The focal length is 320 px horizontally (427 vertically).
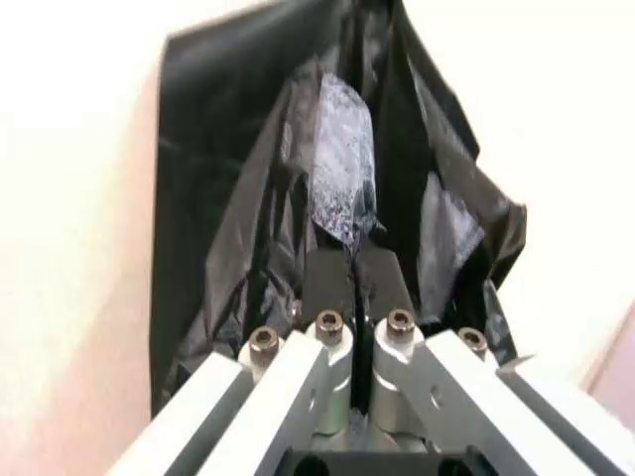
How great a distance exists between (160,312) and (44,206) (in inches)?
3.81

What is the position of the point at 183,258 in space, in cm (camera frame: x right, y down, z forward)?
(-9.7, 0.9, 23.4)

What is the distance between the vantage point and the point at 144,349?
0.294 m

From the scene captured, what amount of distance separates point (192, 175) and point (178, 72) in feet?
0.166

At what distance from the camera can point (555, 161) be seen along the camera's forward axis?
45.8 cm

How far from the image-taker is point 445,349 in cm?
7.4

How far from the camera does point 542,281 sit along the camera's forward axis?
55.7cm

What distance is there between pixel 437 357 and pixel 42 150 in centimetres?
26.3

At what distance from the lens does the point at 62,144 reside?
0.217 meters

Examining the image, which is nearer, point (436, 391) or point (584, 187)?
point (436, 391)

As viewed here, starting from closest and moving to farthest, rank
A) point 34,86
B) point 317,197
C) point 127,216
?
point 317,197 → point 34,86 → point 127,216

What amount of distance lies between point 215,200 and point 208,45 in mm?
79

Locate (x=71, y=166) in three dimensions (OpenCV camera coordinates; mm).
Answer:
(-172, -40, 223)

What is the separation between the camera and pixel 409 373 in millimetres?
82

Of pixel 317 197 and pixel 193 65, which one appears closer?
pixel 317 197

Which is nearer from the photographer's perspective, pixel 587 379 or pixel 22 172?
pixel 22 172

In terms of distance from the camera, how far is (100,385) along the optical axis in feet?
0.946

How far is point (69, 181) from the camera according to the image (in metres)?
0.226

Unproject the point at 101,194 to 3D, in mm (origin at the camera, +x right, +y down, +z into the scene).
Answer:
(-160, -26, 237)

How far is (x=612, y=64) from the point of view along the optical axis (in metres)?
0.437

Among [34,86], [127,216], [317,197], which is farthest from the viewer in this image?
[127,216]

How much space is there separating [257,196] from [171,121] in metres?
0.119

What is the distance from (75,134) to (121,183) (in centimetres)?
3.7
